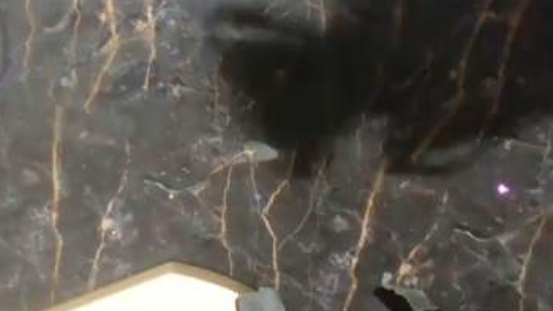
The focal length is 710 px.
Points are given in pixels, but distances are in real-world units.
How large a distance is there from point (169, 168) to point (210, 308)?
79mm

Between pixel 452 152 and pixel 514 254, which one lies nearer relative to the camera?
pixel 452 152

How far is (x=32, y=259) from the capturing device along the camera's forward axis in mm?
345

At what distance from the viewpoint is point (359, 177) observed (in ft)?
1.086

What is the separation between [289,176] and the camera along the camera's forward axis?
0.329m

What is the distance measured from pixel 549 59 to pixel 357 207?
0.102 metres

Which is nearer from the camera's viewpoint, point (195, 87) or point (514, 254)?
point (195, 87)

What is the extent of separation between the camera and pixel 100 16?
0.937 feet

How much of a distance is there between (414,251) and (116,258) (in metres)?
0.145

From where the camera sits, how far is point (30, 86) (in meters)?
0.299

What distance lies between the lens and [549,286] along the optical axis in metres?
0.368

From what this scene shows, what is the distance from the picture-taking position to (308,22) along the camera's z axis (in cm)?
29.2

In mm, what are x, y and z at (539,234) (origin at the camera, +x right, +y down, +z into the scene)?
(123, 37, 352)

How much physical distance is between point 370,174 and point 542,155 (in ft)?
0.245

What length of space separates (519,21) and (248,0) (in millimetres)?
108

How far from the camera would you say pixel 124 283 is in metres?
0.352

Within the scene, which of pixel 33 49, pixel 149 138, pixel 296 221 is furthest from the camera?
pixel 296 221

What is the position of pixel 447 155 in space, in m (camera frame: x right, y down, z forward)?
(0.076, 0.000, 0.327)

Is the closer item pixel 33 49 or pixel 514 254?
pixel 33 49

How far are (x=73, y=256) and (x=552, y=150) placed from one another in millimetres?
227

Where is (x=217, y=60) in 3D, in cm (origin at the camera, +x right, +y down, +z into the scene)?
(-2.5, -4.0, 29.8)

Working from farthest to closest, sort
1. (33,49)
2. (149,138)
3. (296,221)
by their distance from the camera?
(296,221)
(149,138)
(33,49)

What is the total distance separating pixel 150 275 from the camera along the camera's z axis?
1.142ft
